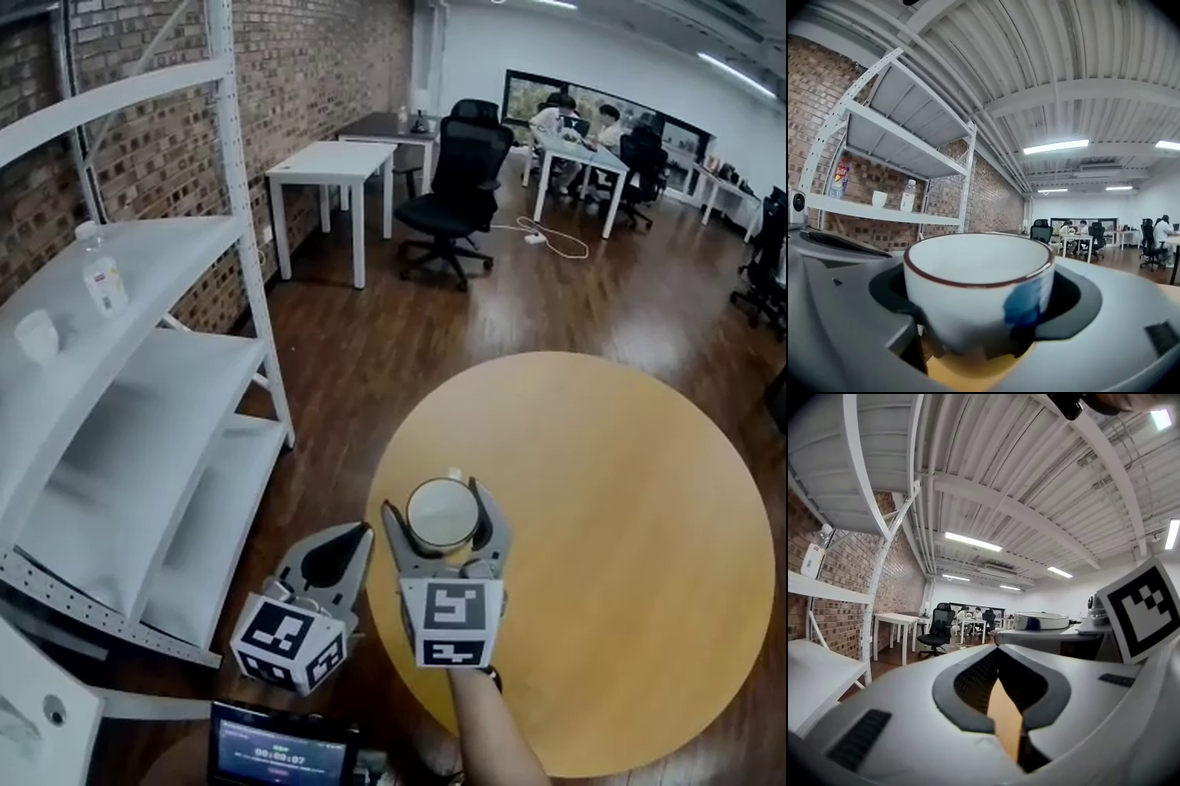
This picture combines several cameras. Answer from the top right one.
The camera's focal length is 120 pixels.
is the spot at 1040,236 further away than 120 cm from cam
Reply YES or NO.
YES.
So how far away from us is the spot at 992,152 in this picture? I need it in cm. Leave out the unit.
261.9
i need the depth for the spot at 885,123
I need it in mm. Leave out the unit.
377
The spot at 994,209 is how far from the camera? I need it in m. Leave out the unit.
2.654
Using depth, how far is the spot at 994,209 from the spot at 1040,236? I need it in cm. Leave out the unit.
114.8
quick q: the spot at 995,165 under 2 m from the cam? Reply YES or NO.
NO.
